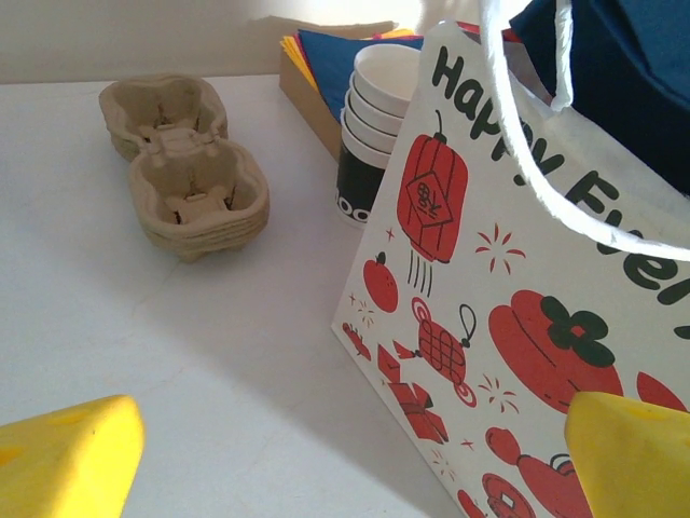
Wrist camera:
Operator: Which is closest to the camera between the open bag near (485, 323) and point (31, 103)?
Robot: open bag near (485, 323)
Operator: Could you estimate how much farther point (19, 266) is from the camera than point (369, 327)? (Unit: millimetres) Leave out the unit.
Robot: 49
Operator: Distance from the open bag near (485, 323) to point (369, 327)? (Unit: millimetres) Leave out the unit.
Robot: 118
Operator: Can you tell how far point (195, 453) is from the camera? (Unit: millimetres) Leave out the unit.
Robot: 291
Operator: Is point (204, 90) more in the foreground than point (426, 475)? Write 1 for yes and 0 for no.
Robot: 0
Operator: Tell me how far it is between point (426, 475) and point (31, 103). (Unit: millimetres) Leave out the unit.
Robot: 555
Operator: Let me know the depth of point (231, 158). (Unit: millimetres) Leave out the unit.
Robot: 384
Operator: How distant is point (204, 90) from point (19, 266)? (Unit: millimetres) Leave out the unit.
Robot: 233
